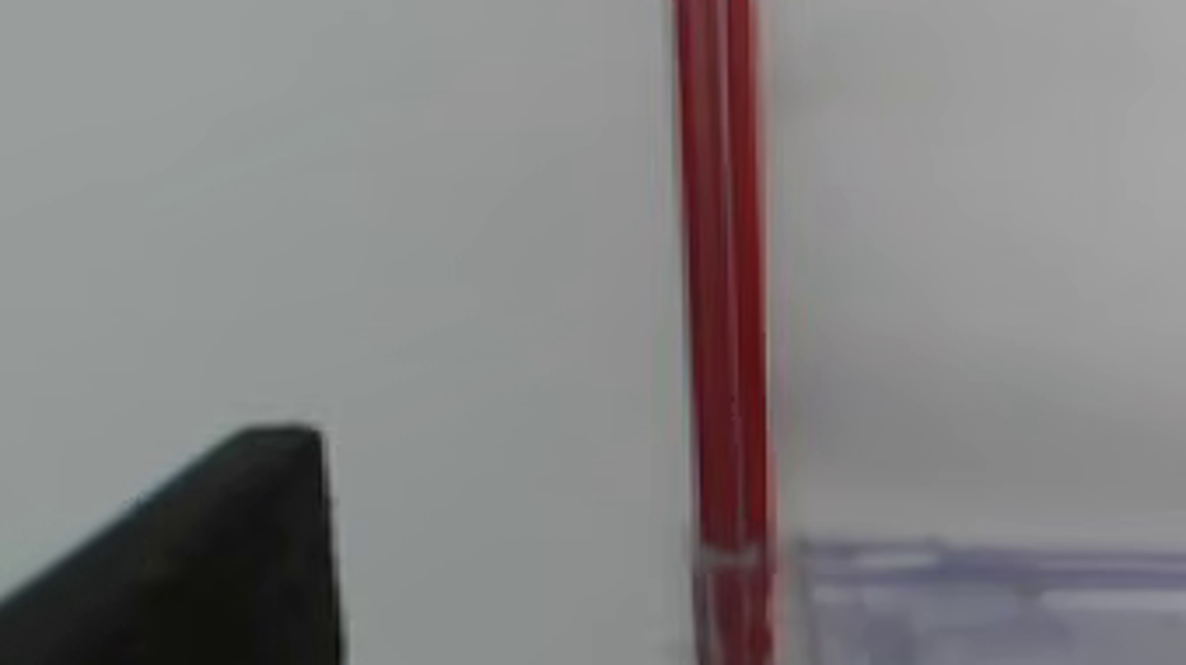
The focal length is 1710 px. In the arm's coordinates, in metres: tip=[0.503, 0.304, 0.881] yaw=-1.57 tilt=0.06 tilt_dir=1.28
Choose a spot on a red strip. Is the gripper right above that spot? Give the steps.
Red strip: at (708, 155)
Spot straight below the gripper: (868, 56)
Gap right in the image ~ -0.022 m
Gap up in the image ~ -0.014 m
Image right, in the arm's axes = (cos(yaw), sin(yaw)) = (cos(-1.57), sin(-1.57)) = (0.001, -1.000)
Image up, in the arm's axes = (-sin(yaw), cos(yaw)) = (1.000, 0.001)
Move = gap right * image right + gap up * image up = -0.022 * (0.001, -1.000) + (-0.014) * (1.000, 0.001) = (-0.014, 0.022) m
Target = tip + move = (0.503, 0.304) + (-0.014, 0.022) = (0.489, 0.326) m
Distance to move = sqrt((-0.014)**2 + 0.022**2) = 0.026 m
Lined up (within 0.02 m)? 0.026 >= 0.02, so no
